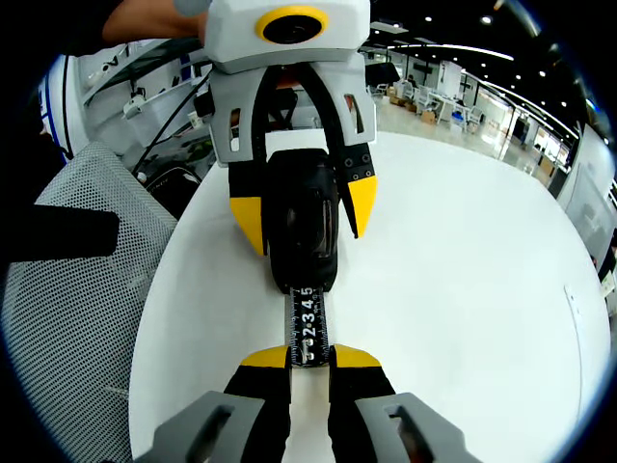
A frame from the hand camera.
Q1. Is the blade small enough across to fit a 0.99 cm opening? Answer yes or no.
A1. No.

